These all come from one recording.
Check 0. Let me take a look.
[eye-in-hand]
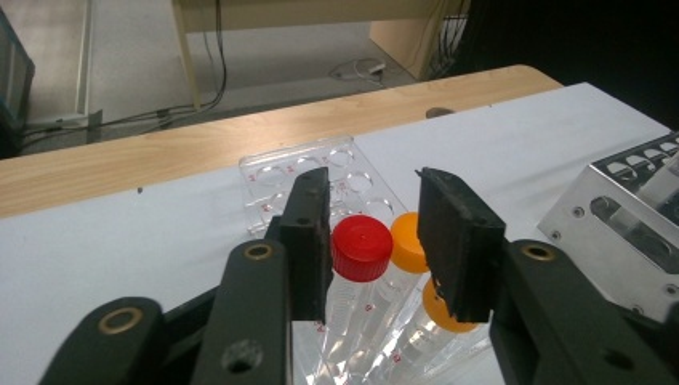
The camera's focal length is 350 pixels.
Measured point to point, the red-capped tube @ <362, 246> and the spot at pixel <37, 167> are 360 millimeters apart.
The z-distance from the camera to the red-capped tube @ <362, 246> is 103 millimeters.
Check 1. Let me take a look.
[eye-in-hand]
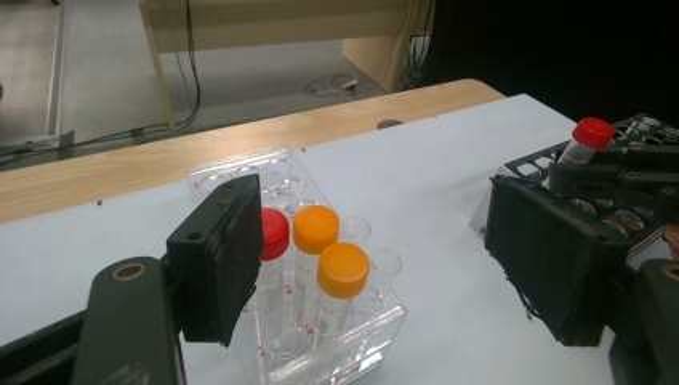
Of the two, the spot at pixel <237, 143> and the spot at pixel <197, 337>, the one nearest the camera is the spot at pixel <197, 337>.
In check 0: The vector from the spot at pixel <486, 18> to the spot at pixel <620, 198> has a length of 1278 millimeters.
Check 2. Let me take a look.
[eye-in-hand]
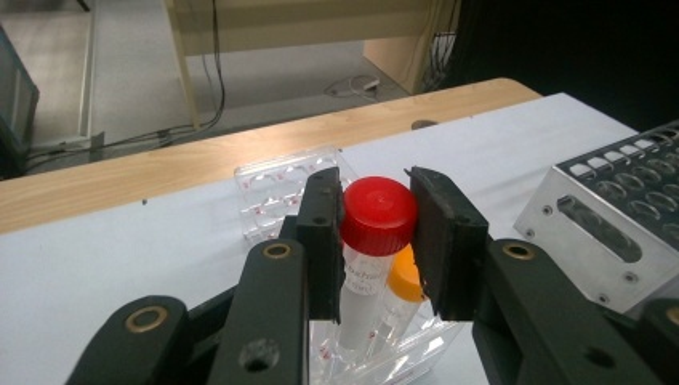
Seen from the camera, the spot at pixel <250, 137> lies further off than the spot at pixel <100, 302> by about 189 millimeters.
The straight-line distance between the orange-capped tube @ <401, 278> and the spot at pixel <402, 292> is 8 millimeters.
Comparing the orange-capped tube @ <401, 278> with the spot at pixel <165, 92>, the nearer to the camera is the orange-capped tube @ <401, 278>.
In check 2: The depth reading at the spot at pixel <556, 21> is 1053 millimeters.
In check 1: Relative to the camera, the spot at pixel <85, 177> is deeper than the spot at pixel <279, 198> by 119 millimeters.
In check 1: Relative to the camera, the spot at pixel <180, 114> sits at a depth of 1611 millimeters.
